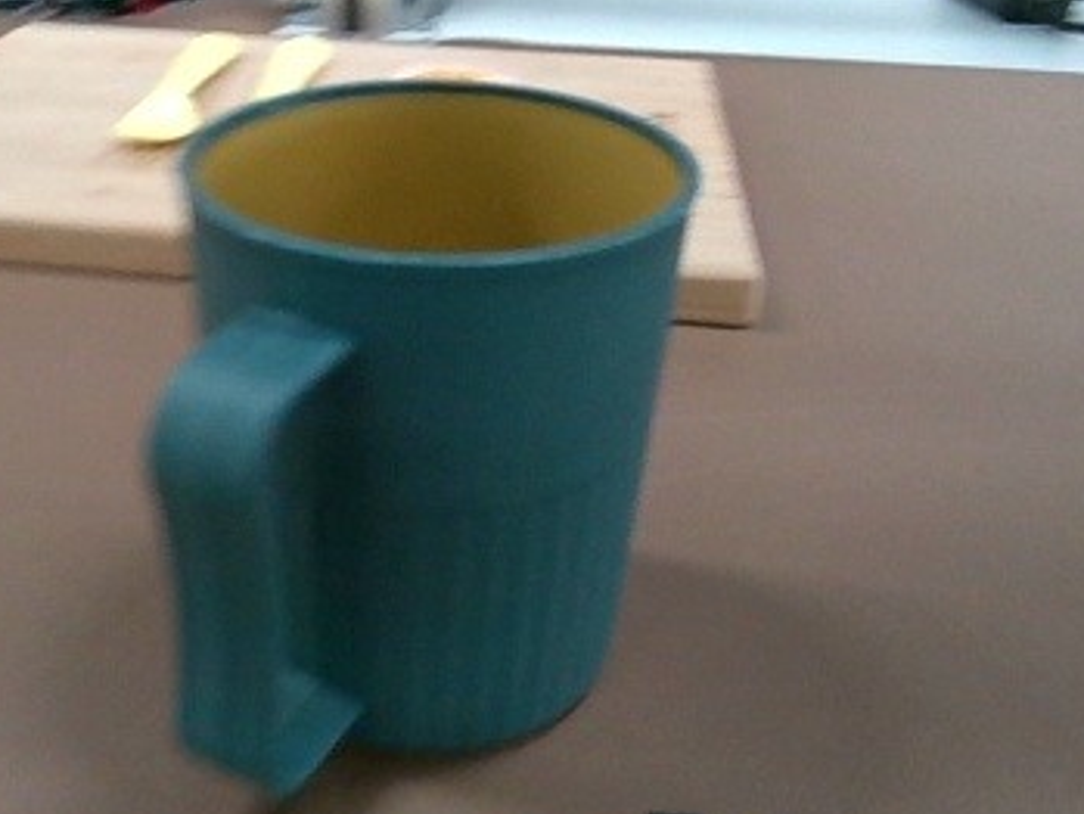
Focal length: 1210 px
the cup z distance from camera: 6.7 in.
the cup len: 4.7 in.
